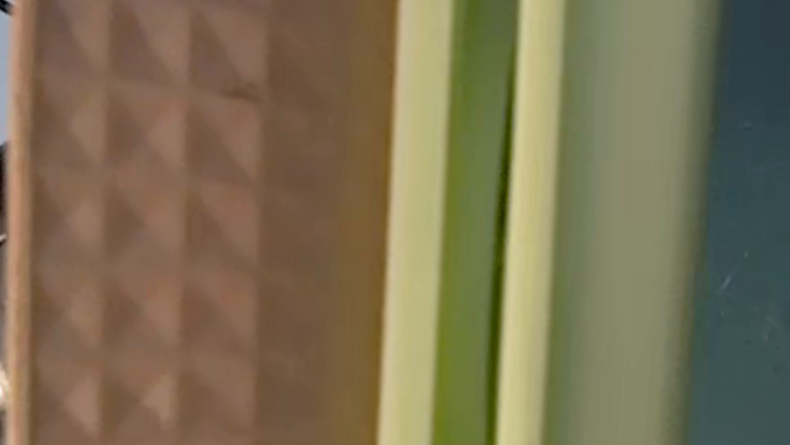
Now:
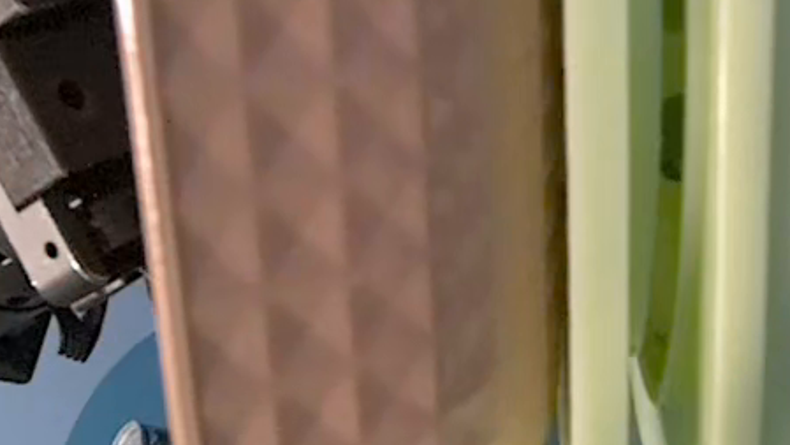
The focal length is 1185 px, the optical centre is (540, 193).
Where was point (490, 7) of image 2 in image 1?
moved
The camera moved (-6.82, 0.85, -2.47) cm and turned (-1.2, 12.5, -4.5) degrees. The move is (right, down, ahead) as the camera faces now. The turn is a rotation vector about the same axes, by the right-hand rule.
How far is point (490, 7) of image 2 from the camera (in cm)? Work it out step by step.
Same point in image 1: it moved, so can't triangulate
Estimated depth: about 10.5 cm
